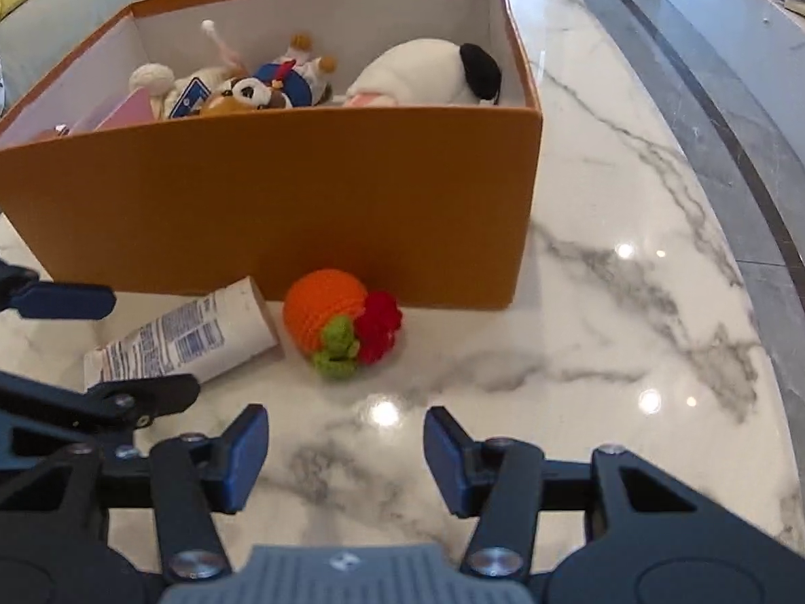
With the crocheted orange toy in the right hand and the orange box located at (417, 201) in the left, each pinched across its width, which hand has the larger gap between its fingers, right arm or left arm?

Left arm.

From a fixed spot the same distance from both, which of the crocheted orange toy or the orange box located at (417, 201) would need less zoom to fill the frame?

The orange box.

